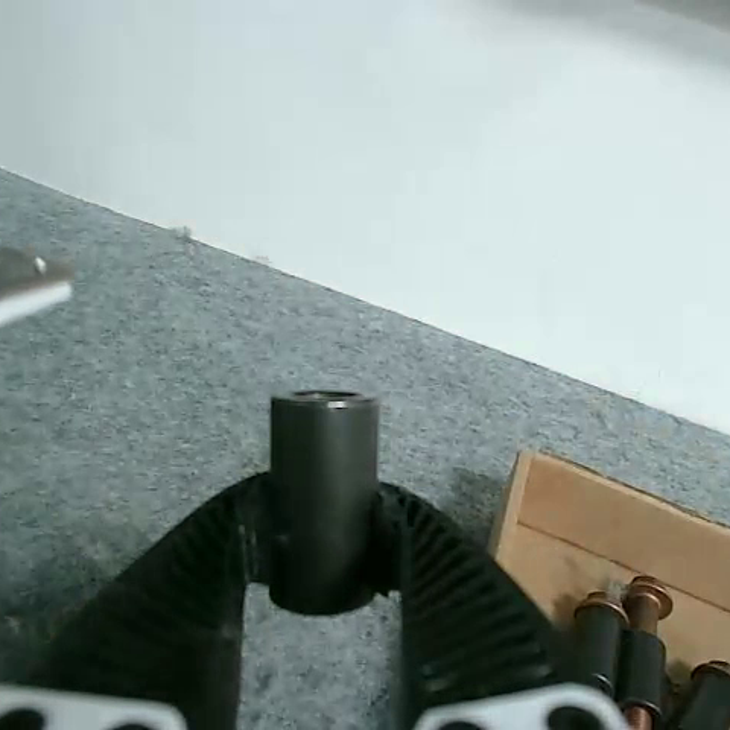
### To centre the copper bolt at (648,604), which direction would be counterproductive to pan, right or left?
Left

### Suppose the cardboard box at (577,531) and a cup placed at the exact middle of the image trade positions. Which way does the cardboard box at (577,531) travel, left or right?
Left

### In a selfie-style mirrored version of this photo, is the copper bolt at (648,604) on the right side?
No

